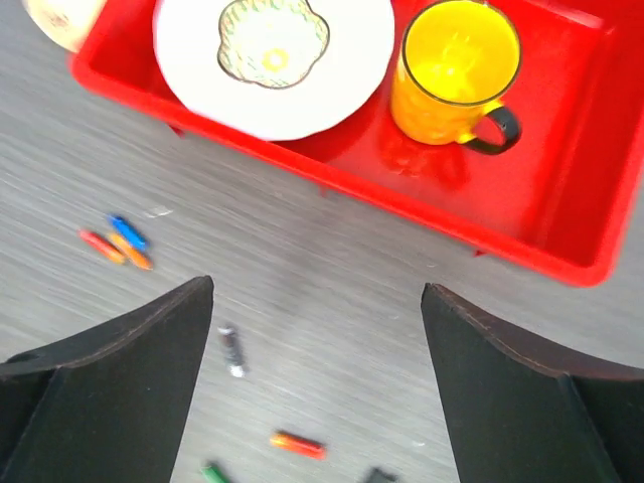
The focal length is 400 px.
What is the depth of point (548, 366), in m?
0.07
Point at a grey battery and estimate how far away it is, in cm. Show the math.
Location: (233, 356)
Edges: (226, 326), (238, 376)
Size in pixels = sqrt((238 - 226)^2 + (376 - 326)^2) = 51 px
True size: about 4.3 cm
Depth = focal length * true size / size in pixels = 400 * 4.3 / 51 = 33.7 cm
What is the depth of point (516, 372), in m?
0.08
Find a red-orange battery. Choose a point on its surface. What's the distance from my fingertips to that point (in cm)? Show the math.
Where the fingertips would meet: pixel (316, 288), depth: about 14.9 cm
Red-orange battery: pixel (303, 447), depth: about 32.6 cm
Ahead = object depth - fingertip depth = 32.6 - 14.9 = 17.7 cm
Right of the fingertips: about -1.4 cm
Down from the fingertips: about 15.4 cm
Distance = sqrt(ahead^2 + right^2 + down^2) = sqrt(17.7^2 + (-1.4)^2 + 15.4^2) = 23.5 cm
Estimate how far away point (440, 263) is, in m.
0.35
